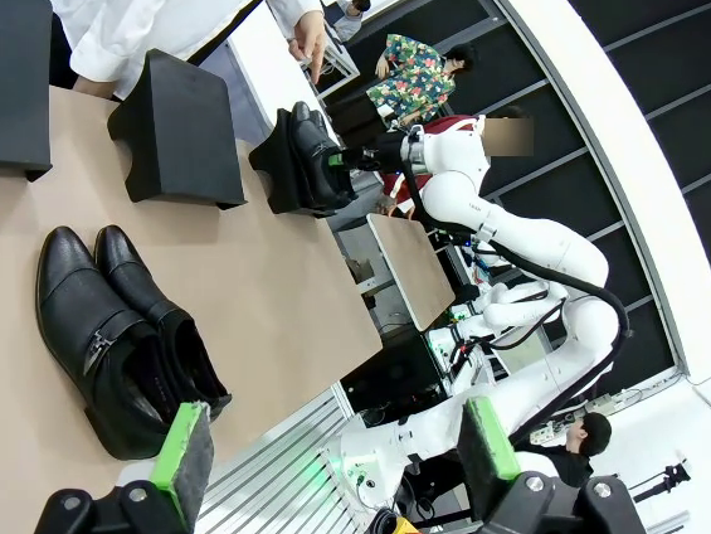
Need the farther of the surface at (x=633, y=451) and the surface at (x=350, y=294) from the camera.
I think the surface at (x=633, y=451).
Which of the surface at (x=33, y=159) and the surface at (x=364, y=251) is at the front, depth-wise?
The surface at (x=33, y=159) is closest.
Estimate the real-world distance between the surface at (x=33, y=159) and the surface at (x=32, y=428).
Estimated: 11.2 inches.
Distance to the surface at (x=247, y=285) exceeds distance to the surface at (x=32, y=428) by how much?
17.8 inches, approximately.
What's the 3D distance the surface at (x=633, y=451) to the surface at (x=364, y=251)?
124.3 inches or so.
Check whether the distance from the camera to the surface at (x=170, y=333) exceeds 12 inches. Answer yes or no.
Yes
